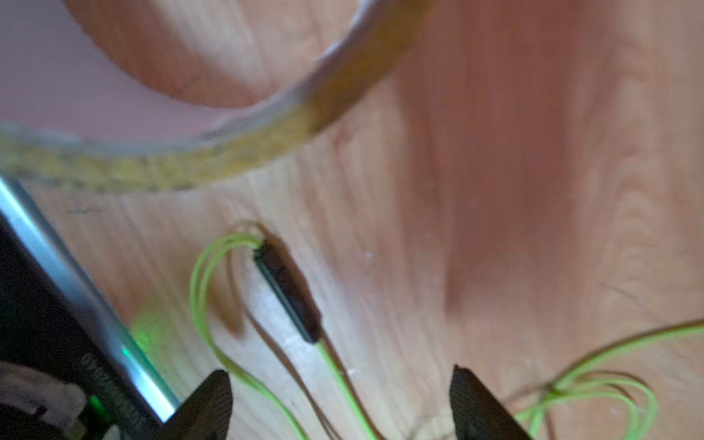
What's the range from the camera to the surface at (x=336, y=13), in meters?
0.075
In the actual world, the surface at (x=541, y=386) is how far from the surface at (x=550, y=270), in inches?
2.0
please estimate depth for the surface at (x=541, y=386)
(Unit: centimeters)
13.1
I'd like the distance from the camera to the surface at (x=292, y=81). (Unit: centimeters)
7.8
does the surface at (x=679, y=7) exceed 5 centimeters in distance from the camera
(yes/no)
yes
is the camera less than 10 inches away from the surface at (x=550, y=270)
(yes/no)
yes
